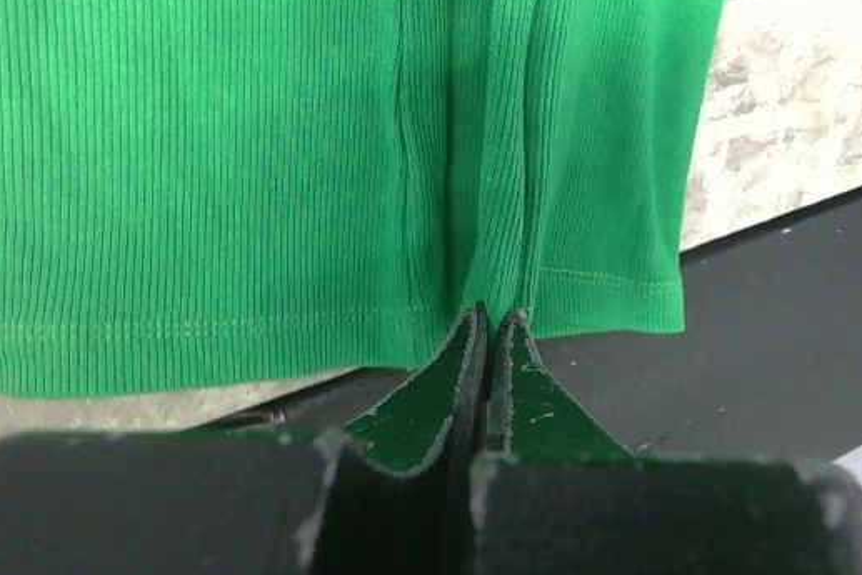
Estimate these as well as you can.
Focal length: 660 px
**Question:** Distance, please: fingertips to the ribbed fabric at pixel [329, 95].
**Answer:** 7.0 cm

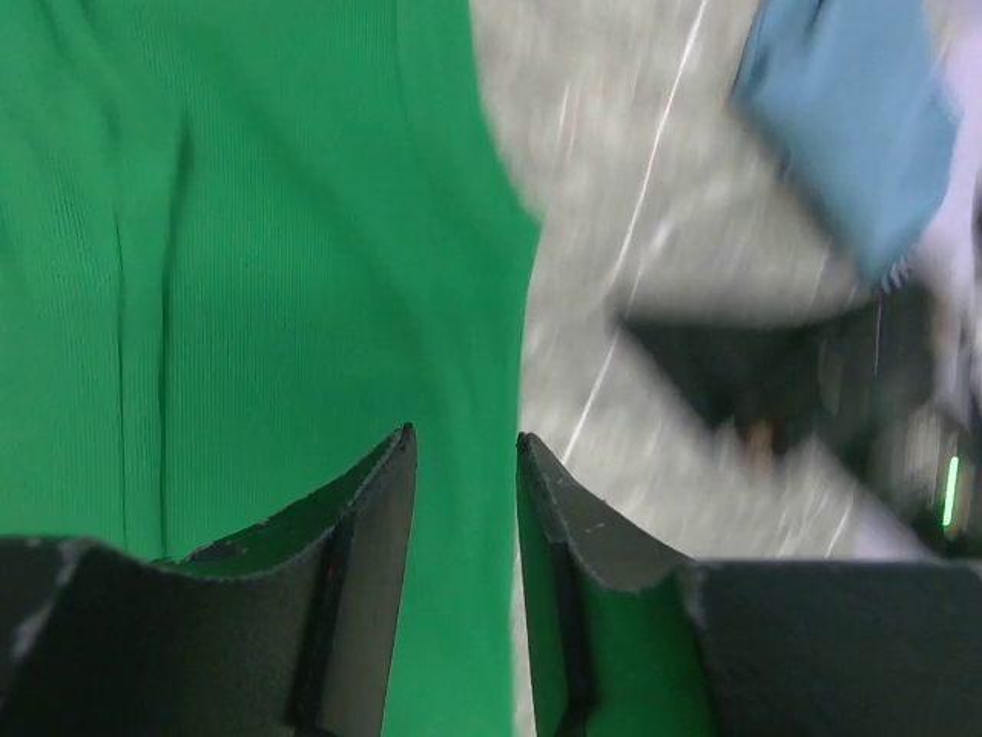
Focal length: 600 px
**Question:** Distance, please: fingertips to the ribbed fabric at pixel [267, 237].
**Answer:** 15.0 cm

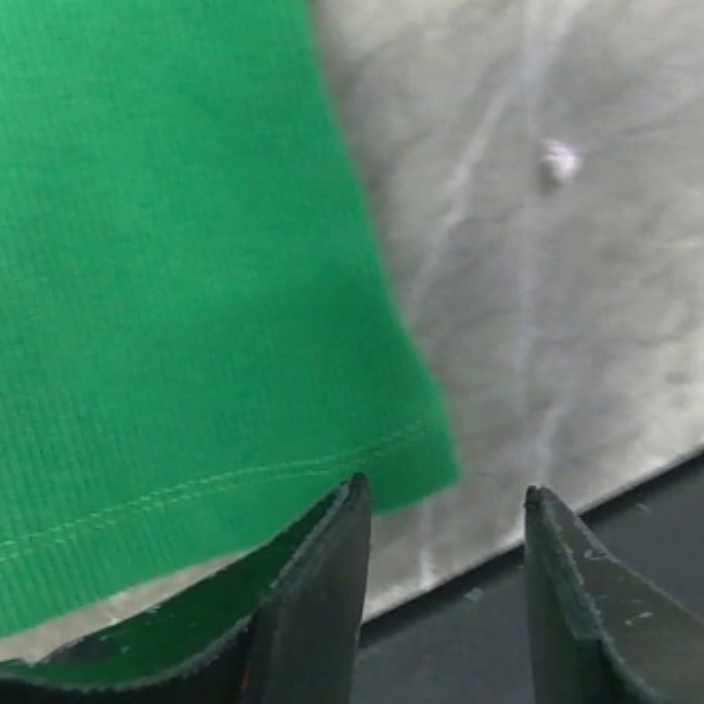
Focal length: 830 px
**Question:** Distance, please: fingertips to the ribbed fabric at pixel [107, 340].
**Answer:** 6.3 cm

